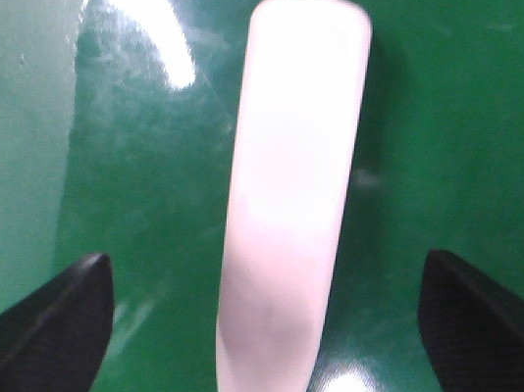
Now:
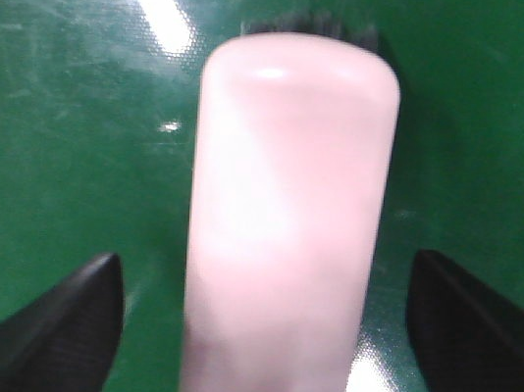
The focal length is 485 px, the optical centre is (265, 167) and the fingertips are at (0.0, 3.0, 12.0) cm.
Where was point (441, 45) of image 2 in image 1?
[406, 22]
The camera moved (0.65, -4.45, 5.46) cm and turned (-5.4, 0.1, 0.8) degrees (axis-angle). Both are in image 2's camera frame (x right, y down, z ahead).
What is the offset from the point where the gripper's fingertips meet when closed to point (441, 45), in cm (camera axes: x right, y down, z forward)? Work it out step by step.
In image 1: (406, 22)
Lens distortion: small
With the camera's turn undone = (406, 22) rotated by (5.4, -0.1, -0.8) degrees = (407, -31)
Shift in y = -31 - 45 = -76 px
Pixels from centre = -31 - 167 = -198 px
Depth = (focal length × move down - pixels from centre × move ahead) / shift = (485 × (-4.45) - (-198) × 5.46) / (-76) = (-2158.25 - (-1081.08)) / (-76) = -1077.17 / (-76) = 14.2 cm
Right of the camera = (x - centre x) × depth / focal length = (441 - 265) × 14.2 / 485 = 5.2 cm
Down from the camera = (y - centre y) × depth / focal length = (45 - 167) × 14.2 / 485 = -3.6 cm
Offset = (right, down, depth) - fingertips = (5.2, -3.6, 14.2) - (0.0, 3.0, 12.0) = (5.2, -6.6, 2.2) cm
Would closing now pinch that exact spot? no
